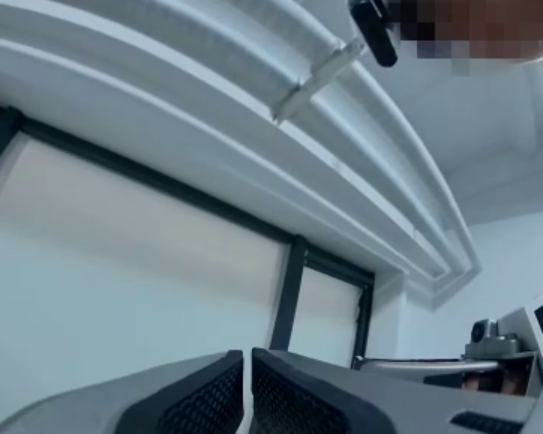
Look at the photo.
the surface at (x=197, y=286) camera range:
40 inches
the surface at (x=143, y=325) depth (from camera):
32 inches
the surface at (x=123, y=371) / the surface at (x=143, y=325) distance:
9 inches
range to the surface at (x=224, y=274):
44 inches
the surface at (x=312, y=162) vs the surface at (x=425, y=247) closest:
the surface at (x=312, y=162)
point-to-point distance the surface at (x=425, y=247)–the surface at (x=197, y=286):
70 inches
